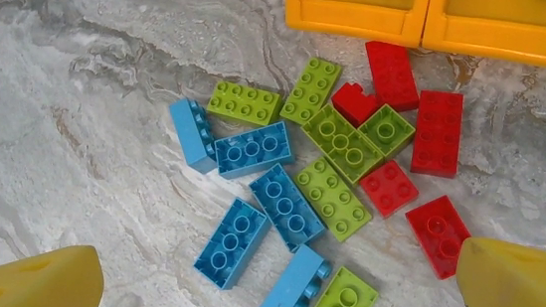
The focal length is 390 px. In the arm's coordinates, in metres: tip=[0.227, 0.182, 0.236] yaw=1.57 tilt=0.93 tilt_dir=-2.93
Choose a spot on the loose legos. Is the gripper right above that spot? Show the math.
Loose legos: at (338, 148)
Going straight down, the gripper lands at: (362, 288)
Offset right in the image ≈ -0.006 m
Offset up in the image ≈ 0.101 m
Image right, in the arm's axes = (cos(yaw), sin(yaw)) = (cos(1.57), sin(1.57)) = (0.001, 1.000)
Image up, in the arm's axes = (-sin(yaw), cos(yaw)) = (-1.000, 0.001)
Move = offset right · image right + offset up · image up = -0.006 · (0.001, 1.000) + 0.101 · (-1.000, 0.001) = (-0.101, -0.006) m
New position = tip + move = (0.227, 0.182) + (-0.101, -0.006) = (0.126, 0.176) m
Length of the move = √((-0.101)² + (-0.006)²) = 0.101 m
Lined up (within 0.02 m)? 0.101 ≥ 0.02, so no
